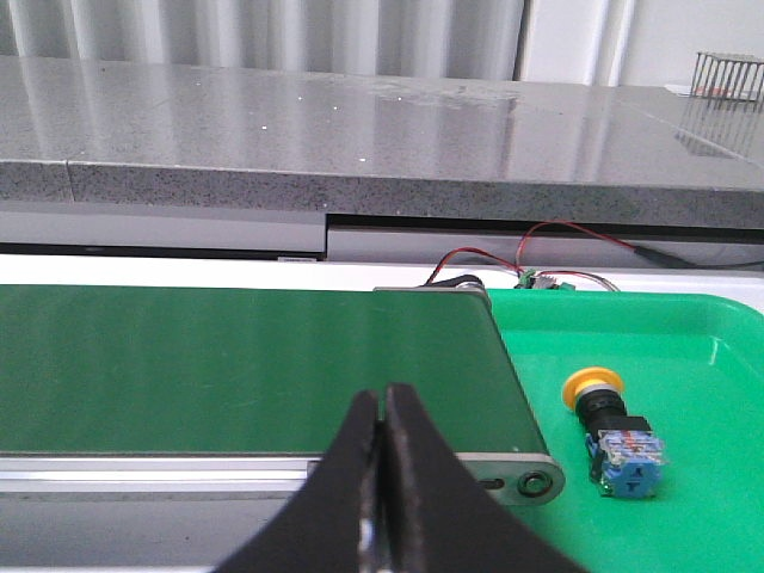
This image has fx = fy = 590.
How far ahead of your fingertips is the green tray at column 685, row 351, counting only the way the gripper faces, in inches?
12.6 inches

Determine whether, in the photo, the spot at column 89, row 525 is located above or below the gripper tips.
Below

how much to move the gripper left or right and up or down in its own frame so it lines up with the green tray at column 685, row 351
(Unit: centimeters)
Right: 23.8 centimeters, down: 15.2 centimeters

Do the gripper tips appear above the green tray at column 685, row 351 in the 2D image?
No

